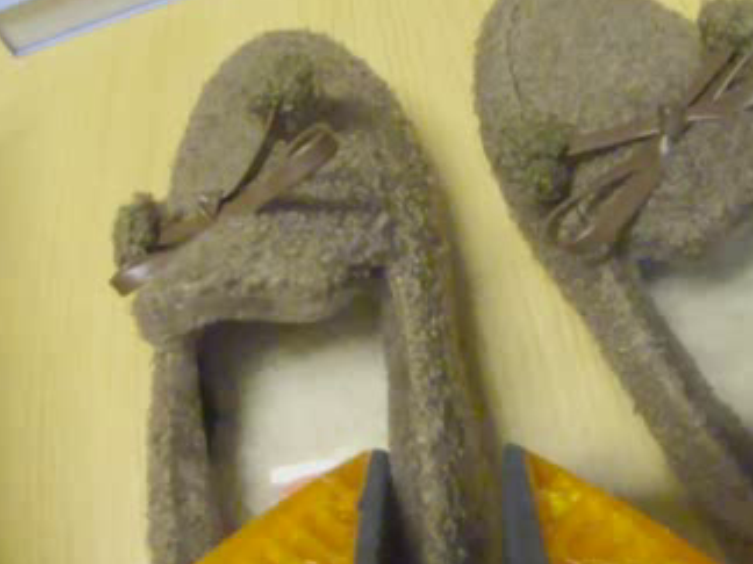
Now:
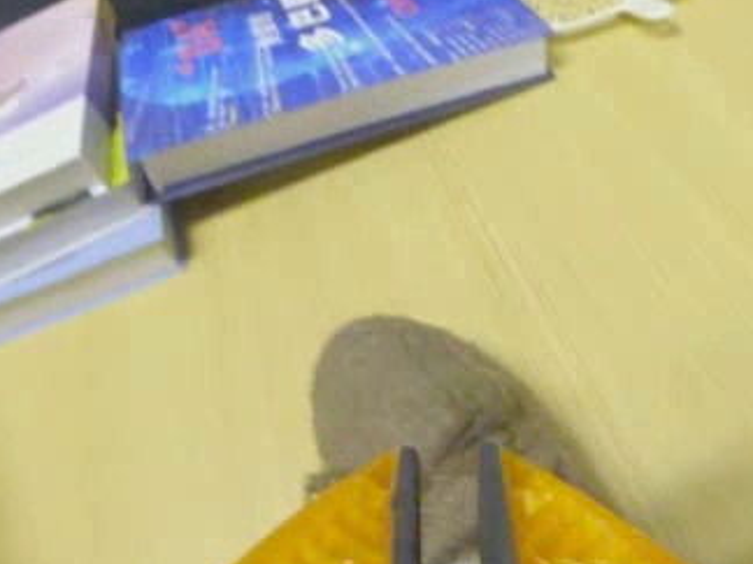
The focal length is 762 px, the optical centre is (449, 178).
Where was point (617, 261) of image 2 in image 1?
out of view
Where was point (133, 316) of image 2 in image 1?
[221, 13]
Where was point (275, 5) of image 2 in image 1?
out of view
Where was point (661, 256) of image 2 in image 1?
out of view
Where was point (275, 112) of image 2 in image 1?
out of view
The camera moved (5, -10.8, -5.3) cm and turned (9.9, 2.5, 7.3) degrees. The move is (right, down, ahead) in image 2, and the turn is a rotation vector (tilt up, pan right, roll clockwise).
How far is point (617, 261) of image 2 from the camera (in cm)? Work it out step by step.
In image 1: out of view, so can't triangulate
Depth by eye ≈ 37.9 cm
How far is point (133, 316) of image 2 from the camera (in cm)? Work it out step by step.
In image 1: (221, 13)
Lens distortion: too large to triangulate
Depth by eye ≈ 41.7 cm
